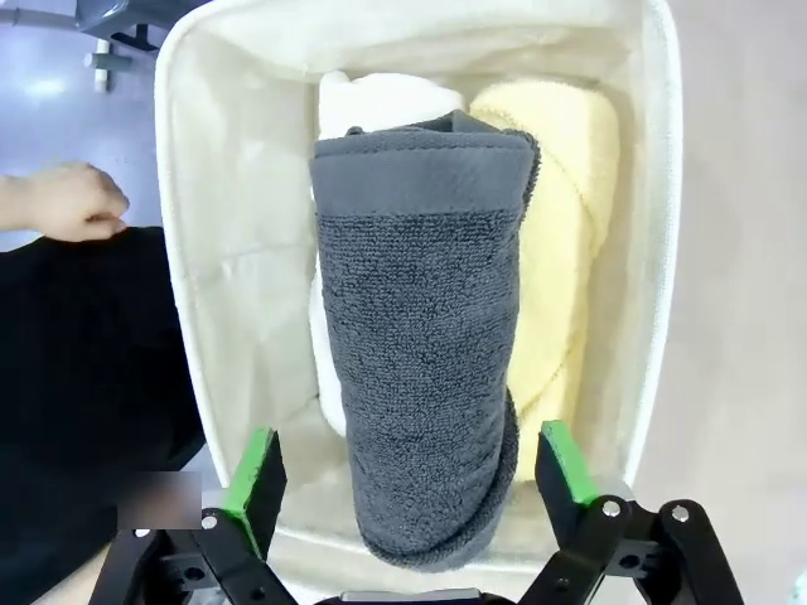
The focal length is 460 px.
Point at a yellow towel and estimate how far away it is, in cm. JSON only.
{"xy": [560, 227], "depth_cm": 20.1}
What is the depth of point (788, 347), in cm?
24.5
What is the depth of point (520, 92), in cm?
19.0
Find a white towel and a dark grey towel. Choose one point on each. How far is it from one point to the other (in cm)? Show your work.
White towel: pixel (378, 107), depth ≈ 20.9 cm
Dark grey towel: pixel (421, 353), depth ≈ 15.7 cm
Offset in the image plane ≈ 11.5 cm
Depth offset = 20.9 - 15.7 = 5.2 cm
Total distance = √(offset in the image plane² + depth offset²) = √(11.5² + 5.2²) = 12.6 cm
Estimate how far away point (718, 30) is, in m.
0.202
